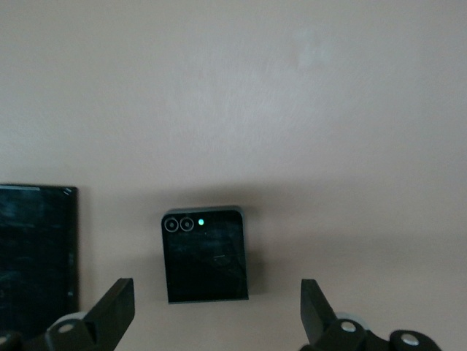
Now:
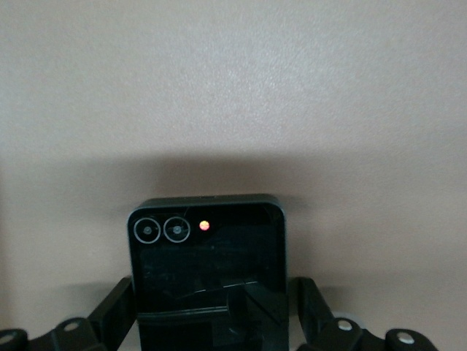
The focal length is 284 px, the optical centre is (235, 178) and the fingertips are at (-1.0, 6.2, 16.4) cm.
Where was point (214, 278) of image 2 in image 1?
[206, 250]
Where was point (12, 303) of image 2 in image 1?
[94, 268]
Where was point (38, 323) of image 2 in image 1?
[108, 280]
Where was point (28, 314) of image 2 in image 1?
[103, 275]
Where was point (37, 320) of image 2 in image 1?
[108, 278]
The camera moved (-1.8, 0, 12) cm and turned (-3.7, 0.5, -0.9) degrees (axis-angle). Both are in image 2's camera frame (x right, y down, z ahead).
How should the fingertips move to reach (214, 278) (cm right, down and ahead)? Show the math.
Match in image 1: (206, 250)
Lens distortion: small
Corrected for the turn = (206, 250) rotated by (3.7, -0.5, 0.9) degrees = (203, 230)
Parallax in y = 230 - 278 = -48 px
Pixels from centre = 230 - 178 = 52 px
Depth = (focal length * move down - pixels from centre * move ahead) / parallax = (284 * 0 - 52 * 12) / (-48) = (0 - 624) / (-48) = -624 / (-48) = 13.0 cm
Right of the camera = (x - centre x) * depth / focal length = (214 - 235) * 13.0 / 284 = -1.0 cm
Down from the camera = (y - centre y) * depth / focal length = (278 - 178) * 13.0 / 284 = 4.6 cm
Offset = (right, down, depth) - fingertips = (-1.0, 4.6, 13.0) - (-1.0, 6.2, 16.4) = (0.0, -1.6, -3.4) cm
Is that point where the fingertips would close? no
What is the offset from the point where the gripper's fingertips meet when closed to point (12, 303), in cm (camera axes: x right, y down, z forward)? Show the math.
Match in image 1: (94, 268)
Lens distortion: small
Corrected for the turn = (94, 268) rotated by (3.7, -0.5, 0.9) degrees = (92, 246)
Parallax in x = 92 - 12 = 80 px
Pixels from centre = 92 - 235 = -143 px
Depth = (focal length * move right - pixels from centre * move ahead) / parallax = (284 * (-1.8) - (-143) * 12) / 80 = (-511.2 - (-1716)) / 80 = 1204.8 / 80 = 15.1 cm
Right of the camera ≈ -12.0 cm
Down from the camera ≈ 6.7 cm
Offset = (right, down, depth) - fingertips = (-12.0, 6.7, 15.1) - (-1.0, 6.2, 16.4) = (-11.0, 0.5, -1.3) cm
Is that point where the fingertips would close? no
